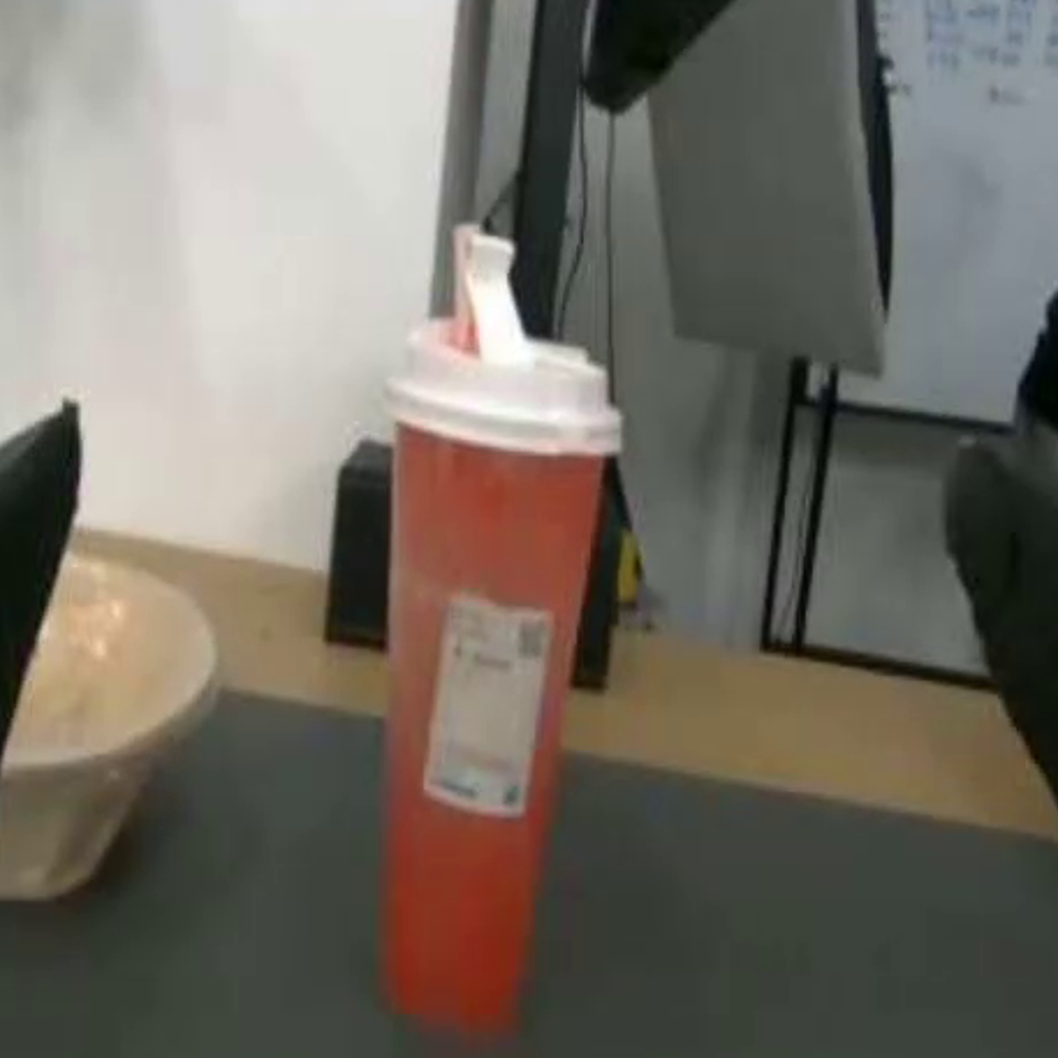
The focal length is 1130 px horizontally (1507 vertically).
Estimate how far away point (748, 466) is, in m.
3.084
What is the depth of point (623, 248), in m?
3.037
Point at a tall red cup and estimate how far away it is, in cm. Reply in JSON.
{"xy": [505, 438], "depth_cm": 37.6}
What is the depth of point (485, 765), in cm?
40.1
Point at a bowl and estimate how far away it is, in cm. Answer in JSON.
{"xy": [119, 681], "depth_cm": 55.5}
